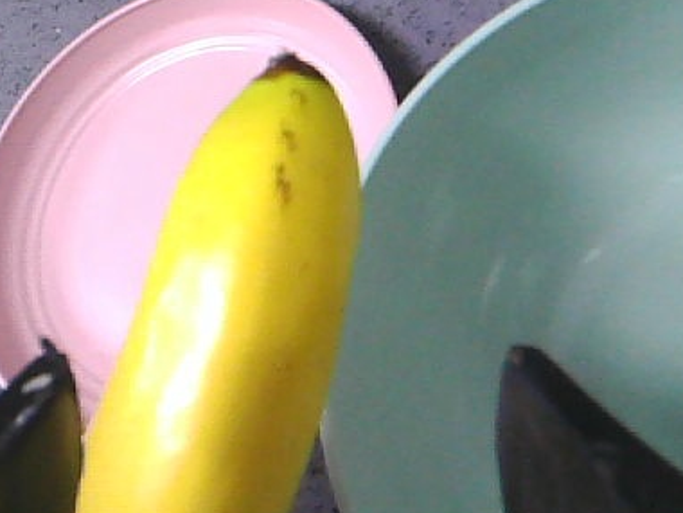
With 10 cm more along my pointing direction, would I still be short of the plate at (85, 162)? Answer yes or no. -> yes
Follow the gripper's pointing line: does it get within 4 cm of the plate at (85, 162)? Answer yes or no. -> no
